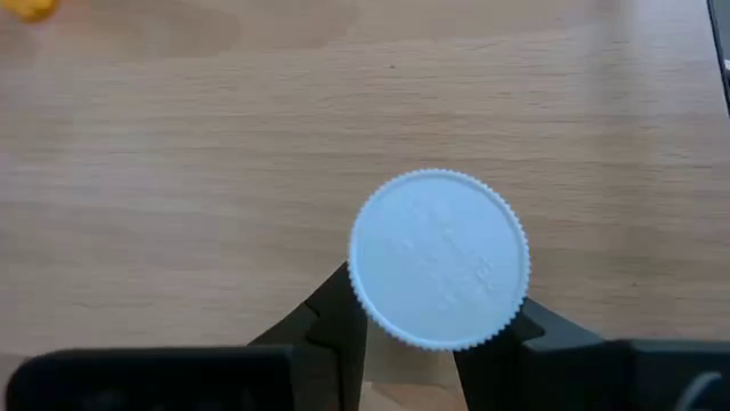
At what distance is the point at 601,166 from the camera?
0.115 meters

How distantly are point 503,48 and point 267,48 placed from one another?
3.47 inches

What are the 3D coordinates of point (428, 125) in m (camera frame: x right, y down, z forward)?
(0.019, -0.027, 0.127)

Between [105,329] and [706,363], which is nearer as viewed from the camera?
[706,363]

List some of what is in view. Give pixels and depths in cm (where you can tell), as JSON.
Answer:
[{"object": "orange bottle", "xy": [24, 8]}, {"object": "white-capped bottle", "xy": [439, 257], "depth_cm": 5.4}]

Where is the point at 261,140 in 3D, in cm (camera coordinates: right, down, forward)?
(-4.0, -2.3, 13.5)

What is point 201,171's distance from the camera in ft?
0.446

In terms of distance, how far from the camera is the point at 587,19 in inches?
4.95

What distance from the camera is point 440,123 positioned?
126 millimetres

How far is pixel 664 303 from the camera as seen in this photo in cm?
10.5

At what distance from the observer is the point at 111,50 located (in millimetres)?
154

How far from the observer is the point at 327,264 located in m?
0.122

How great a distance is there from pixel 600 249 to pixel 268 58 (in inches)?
5.23

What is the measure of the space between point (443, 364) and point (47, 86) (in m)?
0.192

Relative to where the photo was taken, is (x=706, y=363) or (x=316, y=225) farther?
(x=316, y=225)

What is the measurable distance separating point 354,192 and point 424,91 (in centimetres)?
4.3

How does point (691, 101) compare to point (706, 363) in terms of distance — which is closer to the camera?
point (706, 363)

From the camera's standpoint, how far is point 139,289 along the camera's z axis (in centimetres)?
12.9
